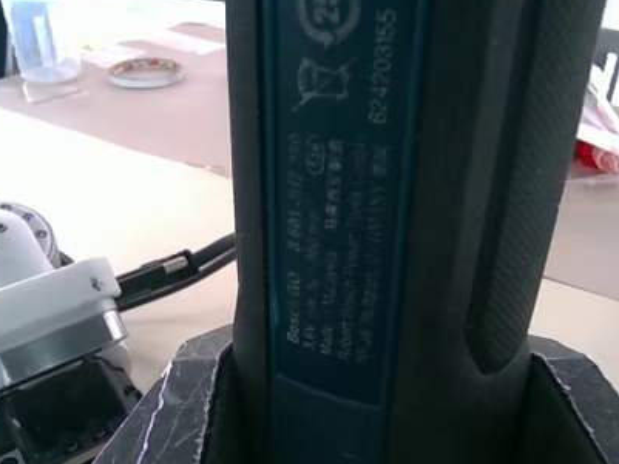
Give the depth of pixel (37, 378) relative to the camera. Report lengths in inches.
Depth: 7.1 inches.
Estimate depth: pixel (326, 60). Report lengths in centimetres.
Roughly 5.6 centimetres from the viewpoint.
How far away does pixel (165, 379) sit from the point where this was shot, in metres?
I'd estimate 0.074 metres.
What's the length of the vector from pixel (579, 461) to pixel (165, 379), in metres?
0.048 metres or so.
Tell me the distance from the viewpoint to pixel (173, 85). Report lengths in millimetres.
Roughly 709 millimetres.
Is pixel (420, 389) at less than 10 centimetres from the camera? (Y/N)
Y
